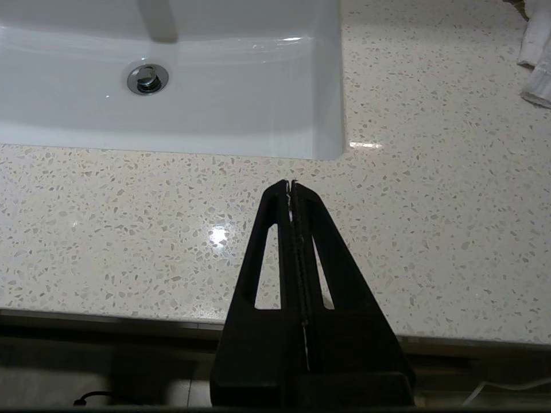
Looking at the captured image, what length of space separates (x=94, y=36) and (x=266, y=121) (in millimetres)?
275

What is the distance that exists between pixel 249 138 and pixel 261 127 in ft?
0.063

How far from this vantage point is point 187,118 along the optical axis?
41.4 centimetres

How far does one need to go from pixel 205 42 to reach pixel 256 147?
191 millimetres

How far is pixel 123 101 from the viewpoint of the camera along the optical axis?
1.424 feet

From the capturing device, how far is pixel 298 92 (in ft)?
1.334

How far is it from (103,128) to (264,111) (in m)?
0.184

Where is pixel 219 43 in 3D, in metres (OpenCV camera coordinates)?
(-0.072, -0.207, 0.468)

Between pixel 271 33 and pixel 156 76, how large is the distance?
15.2cm

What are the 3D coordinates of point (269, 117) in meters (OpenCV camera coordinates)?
(-0.007, -0.095, 0.397)

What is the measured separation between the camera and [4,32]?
0.470 meters

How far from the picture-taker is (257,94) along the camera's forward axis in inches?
16.48

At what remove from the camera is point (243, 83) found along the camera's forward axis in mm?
433

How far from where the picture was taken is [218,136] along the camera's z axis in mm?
394

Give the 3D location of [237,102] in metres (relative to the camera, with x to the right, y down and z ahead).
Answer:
(-0.044, -0.118, 0.418)

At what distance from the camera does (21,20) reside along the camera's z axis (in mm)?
466

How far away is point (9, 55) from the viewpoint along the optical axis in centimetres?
46.5

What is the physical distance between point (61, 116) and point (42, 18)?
15.3cm
